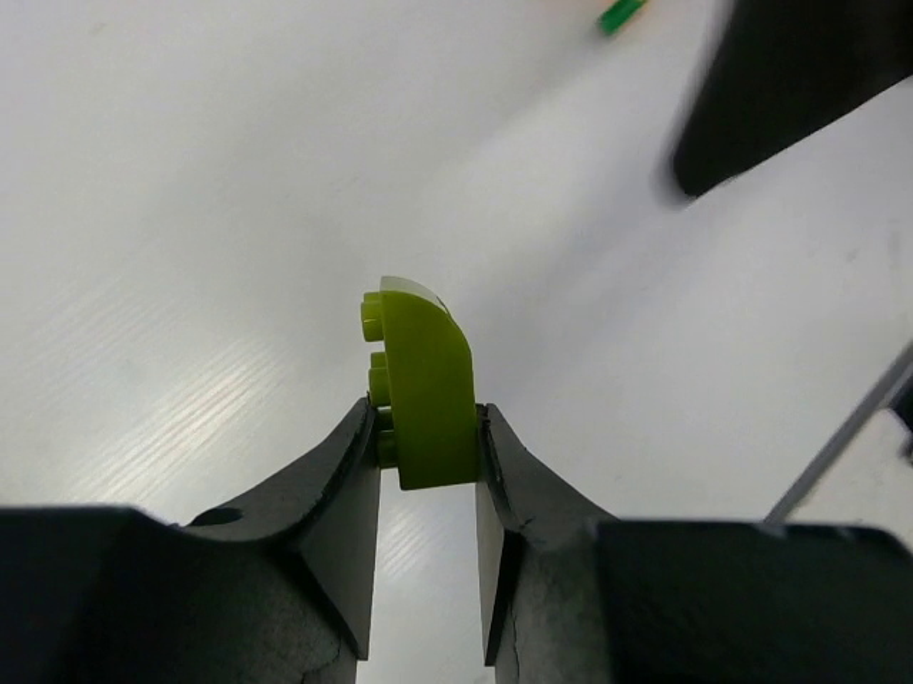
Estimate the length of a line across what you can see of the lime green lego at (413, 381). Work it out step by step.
True span ≈ 2.4 cm
Edge pixels: (370, 386), (472, 375)
Span in the image = sqrt((472 - 370)^2 + (386 - 375)^2) = 103 px
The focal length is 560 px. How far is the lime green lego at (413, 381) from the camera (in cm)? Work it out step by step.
Distance from the camera = focal length * true span / span in the image = 560 * 2.4 / 103 = 13.0 cm
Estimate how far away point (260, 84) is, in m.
0.353
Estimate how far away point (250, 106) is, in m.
0.351
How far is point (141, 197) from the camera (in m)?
0.334
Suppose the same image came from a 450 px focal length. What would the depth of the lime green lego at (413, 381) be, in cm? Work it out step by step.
Distance from the camera = focal length * true span / span in the image = 450 * 2.4 / 103 = 10.5 cm
